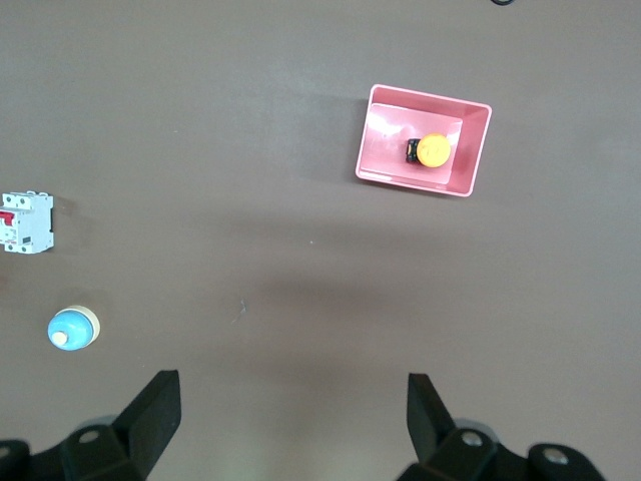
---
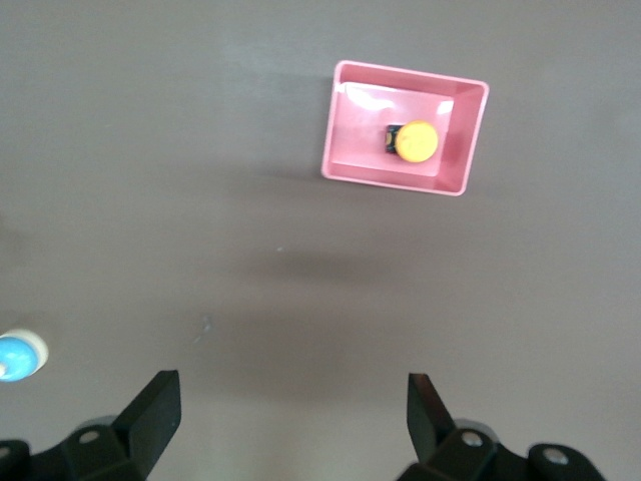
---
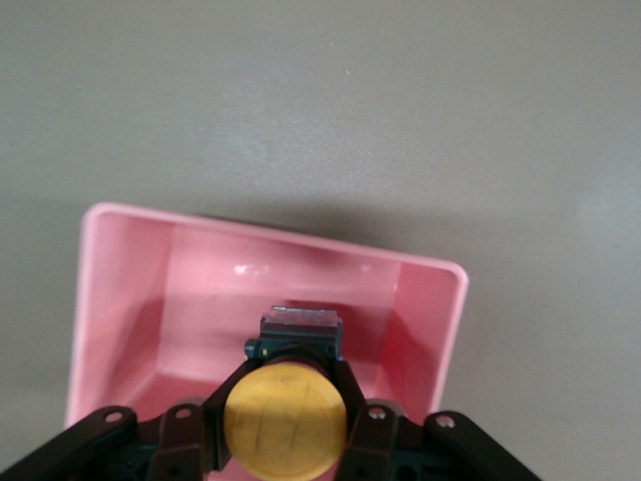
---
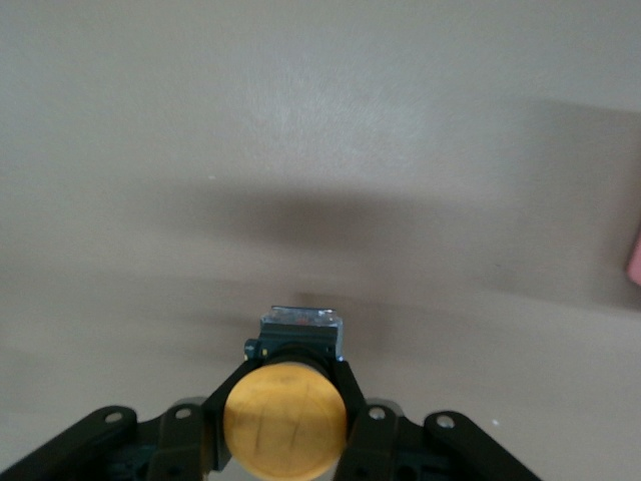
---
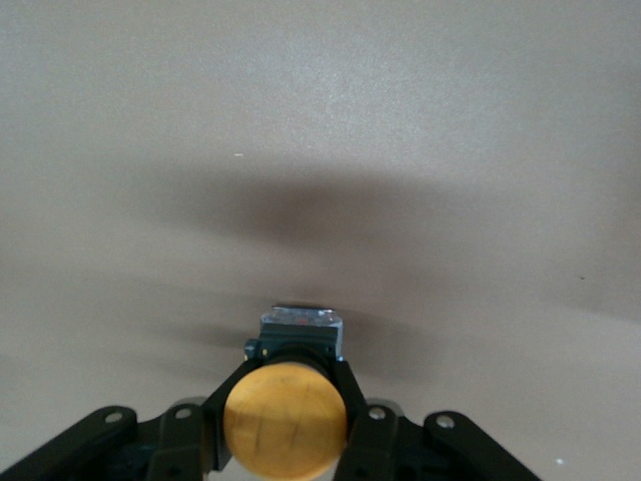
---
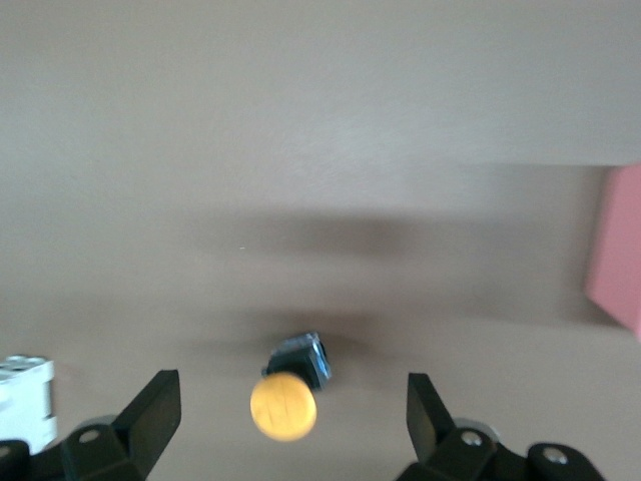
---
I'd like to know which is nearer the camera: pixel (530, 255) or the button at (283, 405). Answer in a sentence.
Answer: Of pixel (530, 255) and the button at (283, 405), the shallower in depth is the button at (283, 405).
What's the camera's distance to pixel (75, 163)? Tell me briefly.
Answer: Judging by eye, pixel (75, 163) is 0.301 m from the camera.
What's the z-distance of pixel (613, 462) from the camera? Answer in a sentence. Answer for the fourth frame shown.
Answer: From where the picture was taken, pixel (613, 462) is about 0.252 m away.
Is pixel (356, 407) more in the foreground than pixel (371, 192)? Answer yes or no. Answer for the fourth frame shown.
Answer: Yes
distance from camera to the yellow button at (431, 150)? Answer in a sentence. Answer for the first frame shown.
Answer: The scene depth at the yellow button at (431, 150) is 0.447 m.
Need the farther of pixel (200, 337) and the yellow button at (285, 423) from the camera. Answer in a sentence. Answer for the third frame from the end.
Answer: Depth comparison of pixel (200, 337) and the yellow button at (285, 423): the farther is pixel (200, 337).
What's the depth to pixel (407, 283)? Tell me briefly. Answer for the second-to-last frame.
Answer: Pixel (407, 283) sits 0.192 m from the camera.
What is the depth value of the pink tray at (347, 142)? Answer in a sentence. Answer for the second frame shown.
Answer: The z-distance from the camera to the pink tray at (347, 142) is 0.440 m.
